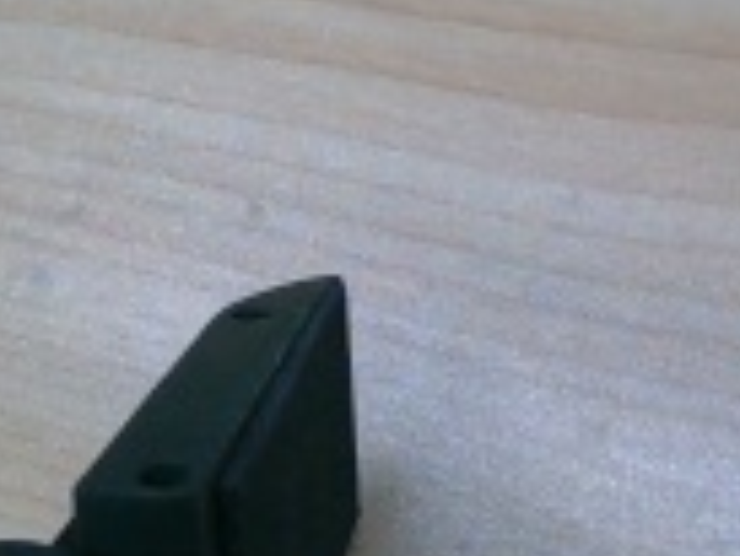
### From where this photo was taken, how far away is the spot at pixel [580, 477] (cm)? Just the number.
10.8

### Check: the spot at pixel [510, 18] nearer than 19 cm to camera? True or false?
true

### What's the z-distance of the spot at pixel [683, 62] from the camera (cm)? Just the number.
13.2

